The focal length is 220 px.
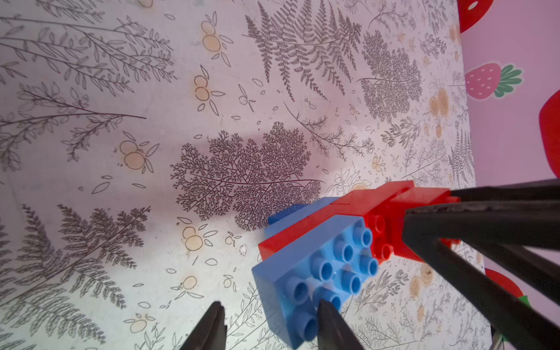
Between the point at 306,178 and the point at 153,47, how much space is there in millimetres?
147

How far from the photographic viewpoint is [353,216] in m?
0.110

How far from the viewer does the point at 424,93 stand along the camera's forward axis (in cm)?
35.3

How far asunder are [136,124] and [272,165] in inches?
3.96

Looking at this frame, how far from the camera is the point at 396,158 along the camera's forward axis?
29.6 cm

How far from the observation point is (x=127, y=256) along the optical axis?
0.123m

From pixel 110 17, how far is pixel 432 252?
0.208 m

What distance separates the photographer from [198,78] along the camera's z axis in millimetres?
156

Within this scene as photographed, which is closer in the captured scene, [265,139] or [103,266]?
[103,266]

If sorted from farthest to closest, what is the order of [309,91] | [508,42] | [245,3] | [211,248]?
[508,42]
[309,91]
[245,3]
[211,248]

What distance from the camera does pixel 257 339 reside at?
0.541 ft

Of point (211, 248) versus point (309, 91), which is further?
point (309, 91)

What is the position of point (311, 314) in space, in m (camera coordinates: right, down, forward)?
(0.012, 0.050, 0.081)

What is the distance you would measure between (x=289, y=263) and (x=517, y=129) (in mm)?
602

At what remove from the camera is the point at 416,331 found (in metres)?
0.304

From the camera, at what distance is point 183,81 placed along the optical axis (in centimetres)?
15.0

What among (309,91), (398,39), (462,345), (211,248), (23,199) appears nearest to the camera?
(23,199)

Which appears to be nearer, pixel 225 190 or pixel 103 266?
pixel 103 266

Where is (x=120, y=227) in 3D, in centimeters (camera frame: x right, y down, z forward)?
(-9.4, 2.9, 12.3)

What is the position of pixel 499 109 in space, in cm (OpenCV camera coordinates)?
(44.8, -12.5, 46.5)

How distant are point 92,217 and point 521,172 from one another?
2.215 ft

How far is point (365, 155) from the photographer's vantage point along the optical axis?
25.7cm

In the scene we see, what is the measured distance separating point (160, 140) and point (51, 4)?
0.264ft
